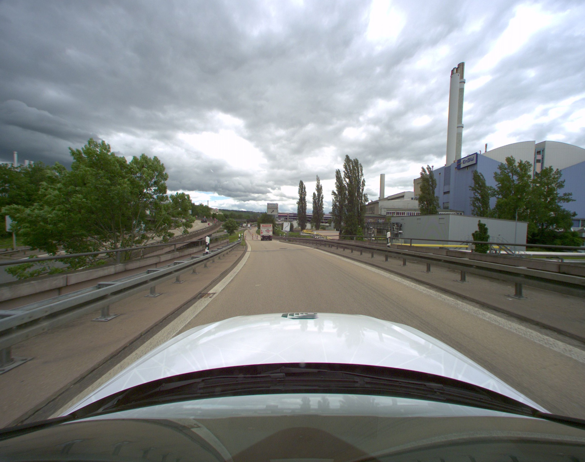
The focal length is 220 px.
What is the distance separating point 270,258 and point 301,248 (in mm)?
6540

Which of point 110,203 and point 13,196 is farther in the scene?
point 13,196

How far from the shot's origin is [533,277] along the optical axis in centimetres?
388

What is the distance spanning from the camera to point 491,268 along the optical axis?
4.69 m

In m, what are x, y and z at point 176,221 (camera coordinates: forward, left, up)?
(13.64, 7.48, 0.51)

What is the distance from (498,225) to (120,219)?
64261mm

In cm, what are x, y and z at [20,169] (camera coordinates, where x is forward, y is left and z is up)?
(5668, 7146, 1537)

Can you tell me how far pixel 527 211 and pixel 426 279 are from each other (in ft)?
252

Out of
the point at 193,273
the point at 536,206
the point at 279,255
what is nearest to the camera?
the point at 193,273

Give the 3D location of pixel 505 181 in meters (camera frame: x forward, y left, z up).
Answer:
(58.07, -55.40, 12.54)

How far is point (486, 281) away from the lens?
5.62 meters

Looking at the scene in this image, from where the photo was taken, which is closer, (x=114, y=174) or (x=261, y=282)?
(x=261, y=282)

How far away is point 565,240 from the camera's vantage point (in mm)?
58743

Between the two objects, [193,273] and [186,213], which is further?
[186,213]

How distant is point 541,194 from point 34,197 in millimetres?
142605

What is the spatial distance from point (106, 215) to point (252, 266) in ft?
26.0

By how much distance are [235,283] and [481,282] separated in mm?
6579

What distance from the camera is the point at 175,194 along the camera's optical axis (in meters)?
13.1

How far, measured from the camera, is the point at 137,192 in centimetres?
1048

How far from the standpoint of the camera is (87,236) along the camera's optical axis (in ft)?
35.9

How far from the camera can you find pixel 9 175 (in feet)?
182

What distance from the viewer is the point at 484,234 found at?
36676mm

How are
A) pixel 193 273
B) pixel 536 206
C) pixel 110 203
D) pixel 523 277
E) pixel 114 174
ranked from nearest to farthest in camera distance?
pixel 523 277 → pixel 193 273 → pixel 114 174 → pixel 110 203 → pixel 536 206
